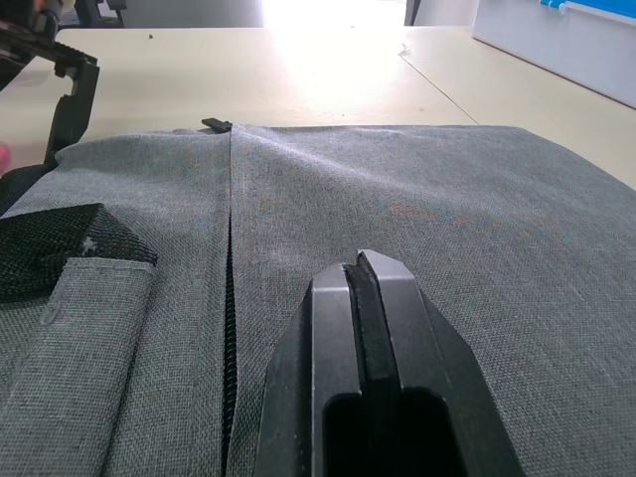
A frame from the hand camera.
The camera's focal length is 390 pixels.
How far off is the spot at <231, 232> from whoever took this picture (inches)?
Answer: Around 5 in.
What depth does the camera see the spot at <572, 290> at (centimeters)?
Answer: It's roughly 12 cm from the lens.
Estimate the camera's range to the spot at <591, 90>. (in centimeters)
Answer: Approximately 40 cm.
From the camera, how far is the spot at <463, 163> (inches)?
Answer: Looks like 8 in.
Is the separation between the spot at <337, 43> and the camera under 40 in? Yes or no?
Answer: yes
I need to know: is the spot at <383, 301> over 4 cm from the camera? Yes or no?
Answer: yes
